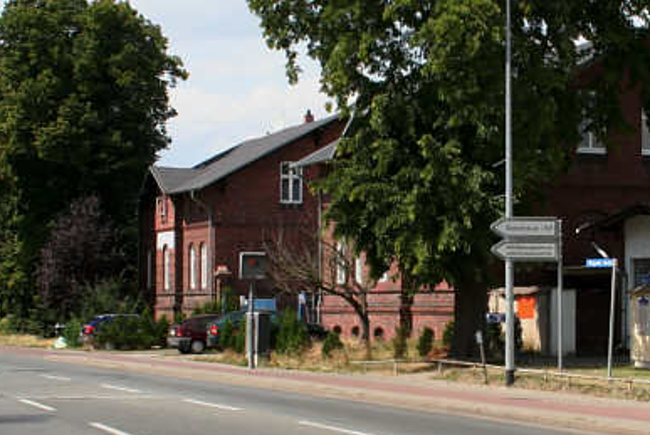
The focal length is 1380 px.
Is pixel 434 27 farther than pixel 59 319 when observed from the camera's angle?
No

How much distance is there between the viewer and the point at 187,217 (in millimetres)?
65675

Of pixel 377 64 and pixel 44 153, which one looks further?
pixel 44 153

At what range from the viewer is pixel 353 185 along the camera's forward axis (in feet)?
104

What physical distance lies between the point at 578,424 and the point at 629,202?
77.8 ft

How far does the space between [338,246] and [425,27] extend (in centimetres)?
1601

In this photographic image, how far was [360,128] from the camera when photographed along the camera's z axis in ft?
105

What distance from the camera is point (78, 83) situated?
65392 millimetres

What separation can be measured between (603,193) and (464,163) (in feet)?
41.2

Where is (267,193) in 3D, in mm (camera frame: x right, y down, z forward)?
(-2605, -1088, 63227)

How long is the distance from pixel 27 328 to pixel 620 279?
125 feet

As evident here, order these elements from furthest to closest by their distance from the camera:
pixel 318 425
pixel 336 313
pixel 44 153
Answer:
pixel 44 153 → pixel 336 313 → pixel 318 425

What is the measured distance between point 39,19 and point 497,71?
40.4 metres

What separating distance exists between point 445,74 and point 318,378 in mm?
7189

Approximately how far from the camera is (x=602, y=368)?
103 ft

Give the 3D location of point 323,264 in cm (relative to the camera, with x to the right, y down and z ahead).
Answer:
(-4, 141, 4158)

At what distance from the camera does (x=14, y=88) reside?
65.1 metres

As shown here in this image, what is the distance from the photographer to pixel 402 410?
22.7 metres

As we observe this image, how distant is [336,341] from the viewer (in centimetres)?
3833

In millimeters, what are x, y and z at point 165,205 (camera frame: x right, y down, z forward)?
(-7923, -603, 68971)

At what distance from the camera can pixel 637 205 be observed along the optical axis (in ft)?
118

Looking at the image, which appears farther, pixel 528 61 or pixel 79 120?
pixel 79 120

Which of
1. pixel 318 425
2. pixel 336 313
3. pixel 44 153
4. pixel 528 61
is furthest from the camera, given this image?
pixel 44 153
